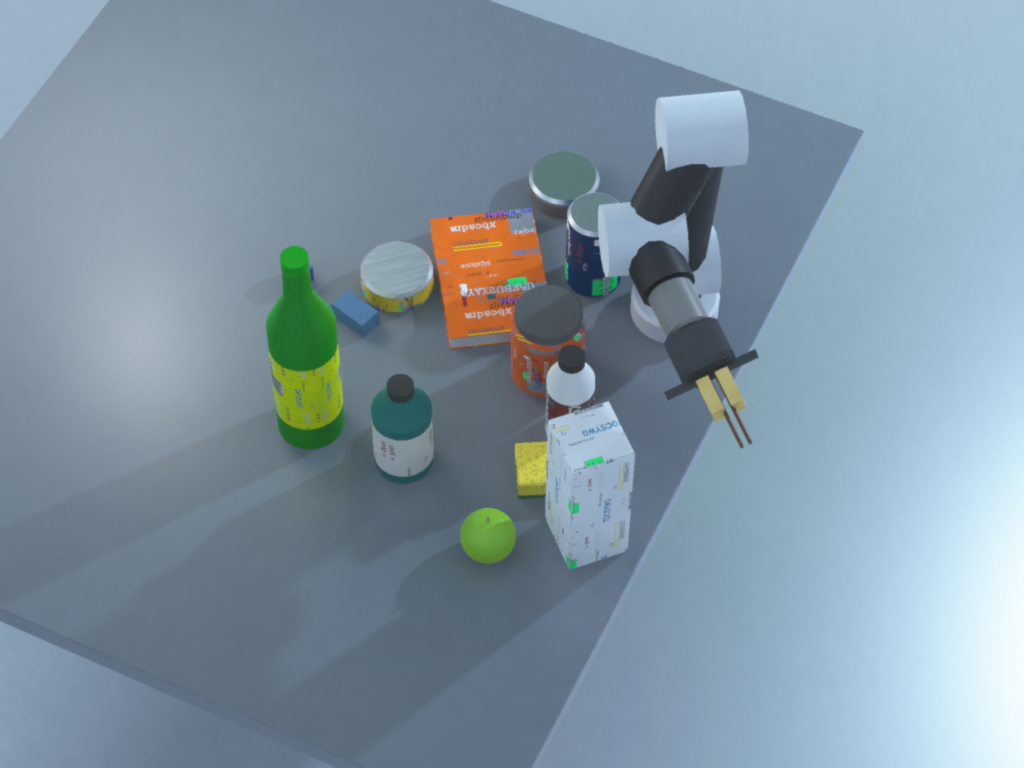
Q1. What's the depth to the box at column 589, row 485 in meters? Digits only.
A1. 2.68

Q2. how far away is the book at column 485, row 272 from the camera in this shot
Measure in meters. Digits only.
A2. 3.02

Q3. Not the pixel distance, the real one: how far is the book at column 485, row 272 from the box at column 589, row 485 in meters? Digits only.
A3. 0.43

